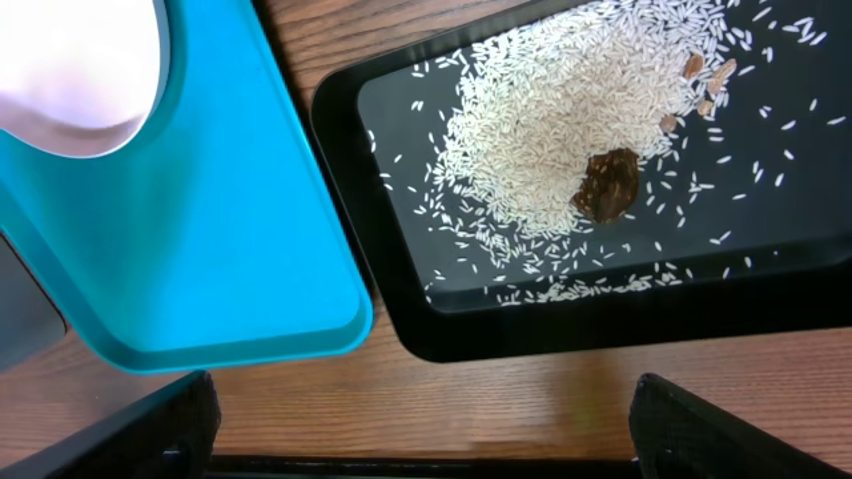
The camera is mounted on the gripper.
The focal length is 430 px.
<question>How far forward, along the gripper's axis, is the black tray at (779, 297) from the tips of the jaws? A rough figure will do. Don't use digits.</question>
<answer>thirteen centimetres</answer>
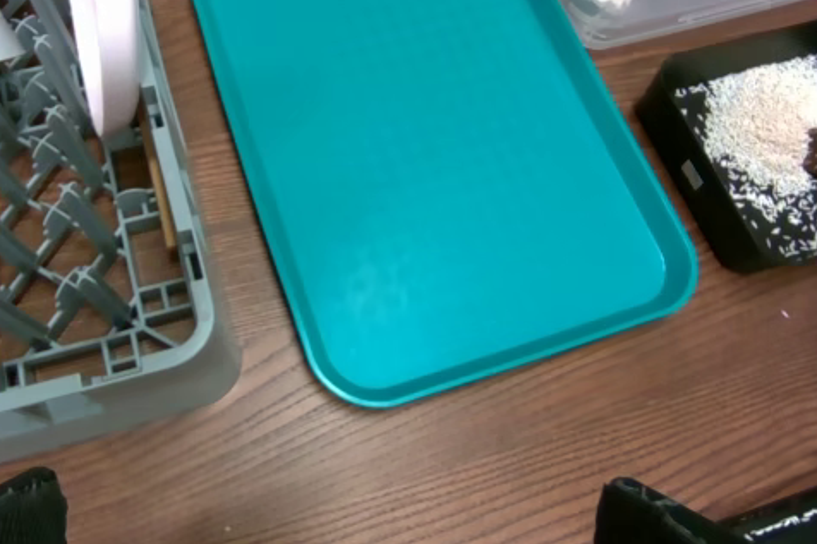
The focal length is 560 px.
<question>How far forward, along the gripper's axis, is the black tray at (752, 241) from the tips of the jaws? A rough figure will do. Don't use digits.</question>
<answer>thirty centimetres</answer>
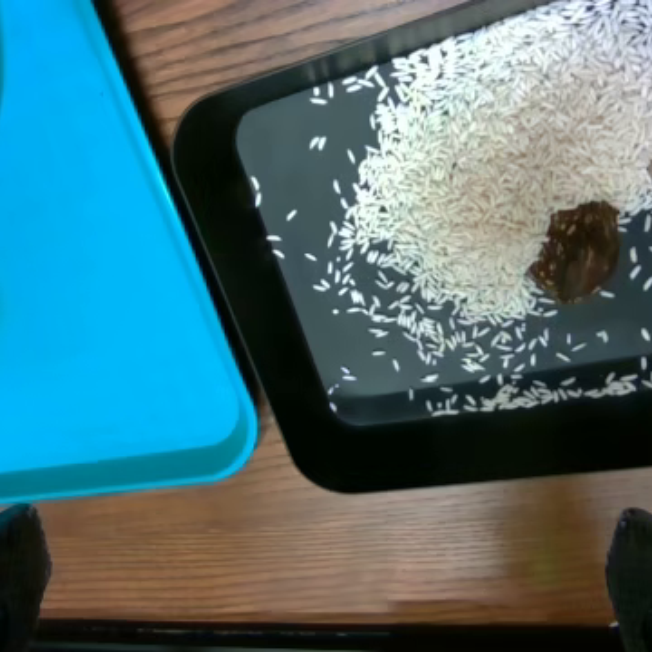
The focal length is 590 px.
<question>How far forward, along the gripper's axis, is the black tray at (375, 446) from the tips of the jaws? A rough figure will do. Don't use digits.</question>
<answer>eighteen centimetres</answer>
